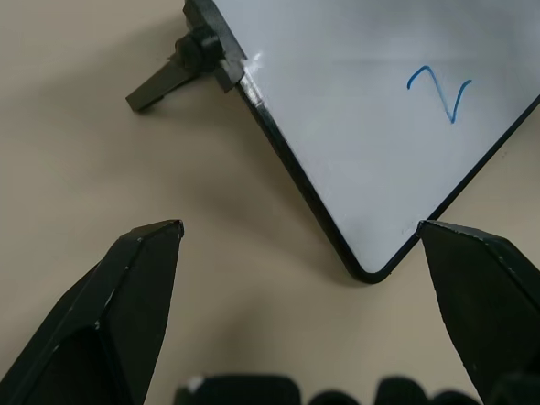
Which is closer to the camera if you compare the small black knob seen at column 200, row 57 and the spot at pixel column 480, row 280?
Answer: spot at pixel column 480, row 280
Check if the spot at pixel column 328, row 20 is closer to camera than the spot at pixel column 495, row 148. Answer yes or no.
Answer: Yes.
Range to the spot at pixel column 359, row 67 (mm)?
Answer: 166
Estimate depth: the spot at pixel column 370, row 257. Give it in mm.
Answer: 160
